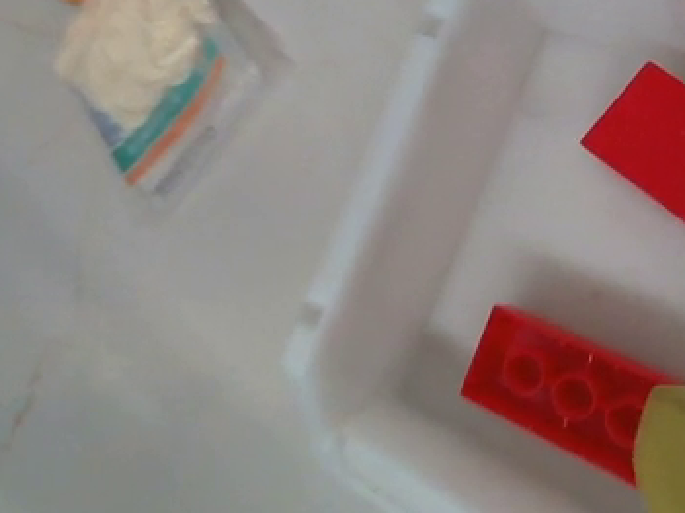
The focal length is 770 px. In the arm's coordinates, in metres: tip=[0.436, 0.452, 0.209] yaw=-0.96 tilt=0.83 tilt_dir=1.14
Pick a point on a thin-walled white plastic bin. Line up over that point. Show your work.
Thin-walled white plastic bin: at (481, 209)
Where the gripper would land: (557, 363)
Offset right in the picture ≈ -0.028 m
Offset up in the picture ≈ 0.051 m
Picture right, in the arm's axes = (cos(yaw), sin(yaw)) = (cos(-0.96), sin(-0.96)) = (0.574, -0.819)
Picture up, in the arm's axes = (-sin(yaw), cos(yaw)) = (0.819, 0.574)
Move = offset right * picture right + offset up * picture up = -0.028 * (0.574, -0.819) + 0.051 * (0.819, 0.574) = (0.026, 0.052) m
New position = tip + move = (0.436, 0.452) + (0.026, 0.052) = (0.462, 0.504) m
Length of the move = sqrt(0.026^2 + 0.052^2) = 0.058 m
Lined up before the move (within 0.02 m)? 0.058 >= 0.02, so no
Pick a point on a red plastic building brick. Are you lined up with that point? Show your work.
Red plastic building brick: at (664, 135)
Where the gripper would land: (557, 363)
Offset right in the picture ≈ 0.037 m
Offset up in the picture ≈ 0.065 m
Picture right, in the arm's axes = (cos(yaw), sin(yaw)) = (cos(-0.96), sin(-0.96)) = (0.574, -0.819)
Picture up, in the arm's axes = (-sin(yaw), cos(yaw)) = (0.819, 0.574)
Move = offset right * picture right + offset up * picture up = 0.037 * (0.574, -0.819) + 0.065 * (0.819, 0.574) = (0.074, 0.007) m
New position = tip + move = (0.436, 0.452) + (0.074, 0.007) = (0.510, 0.459) m
Length of the move = sqrt(0.074^2 + 0.007^2) = 0.074 m
Lined up (within 0.02 m)? 0.074 >= 0.02, so no
